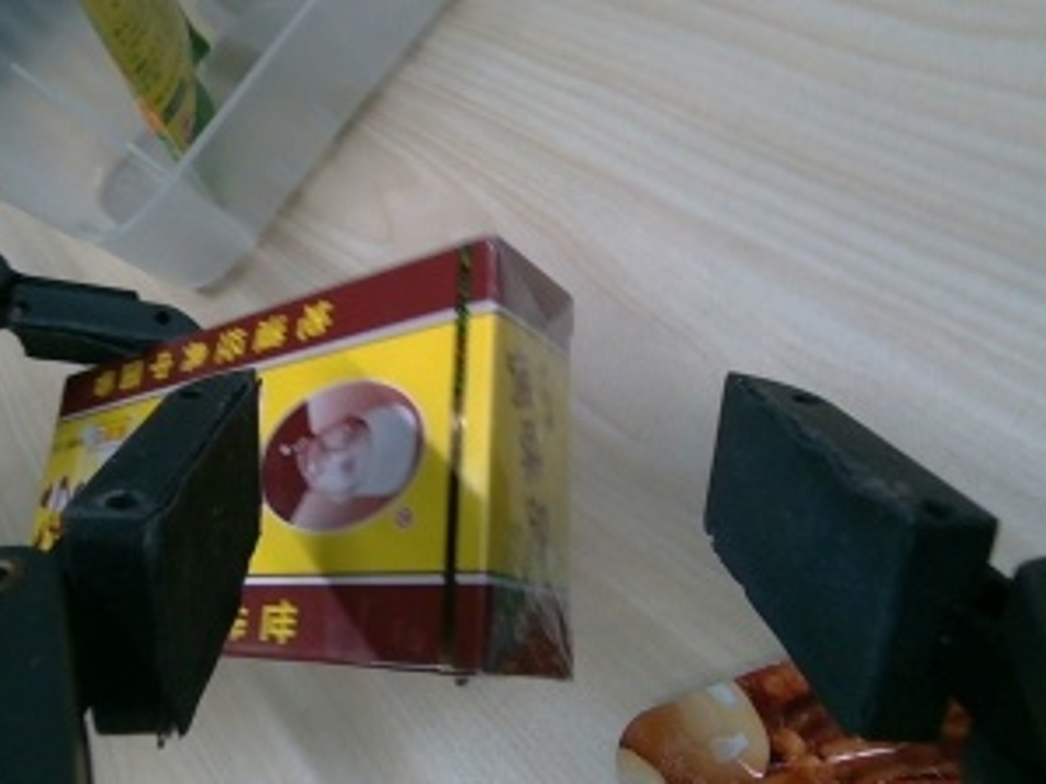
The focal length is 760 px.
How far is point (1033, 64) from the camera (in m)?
0.183
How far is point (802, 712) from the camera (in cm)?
14.5
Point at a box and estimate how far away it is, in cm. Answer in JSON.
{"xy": [411, 561], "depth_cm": 10.6}
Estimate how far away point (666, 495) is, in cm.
18.1
